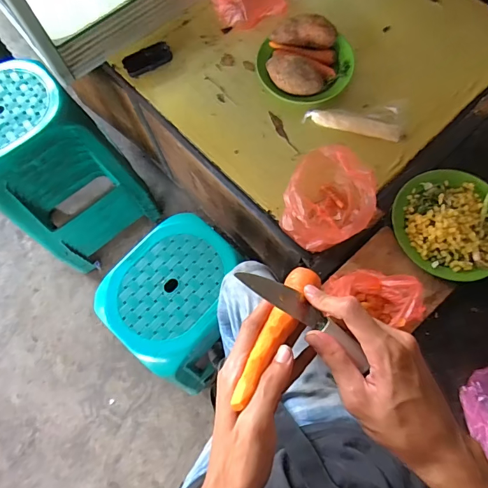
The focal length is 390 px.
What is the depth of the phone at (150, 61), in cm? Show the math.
Opposite edges: (124, 69), (171, 49)
Actual size parallel to the image plane ≈ 11.5 cm
Size in the image = √((171 − 124)² + (69 − 49)²) = 51 px
Distance from the camera = focal length × actual size ÷ size in the image = 390 × 11.5 ÷ 51 = 87.9 cm
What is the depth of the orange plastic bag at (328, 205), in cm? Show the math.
Opposite edges: (323, 146), (323, 251)
Actual size parallel to the image plane ≈ 19.1 cm
Size in the image = 251 − 146 = 105 px
Distance from the camera = focal length × actual size ÷ size in the image = 390 × 19.1 ÷ 105 = 70.9 cm
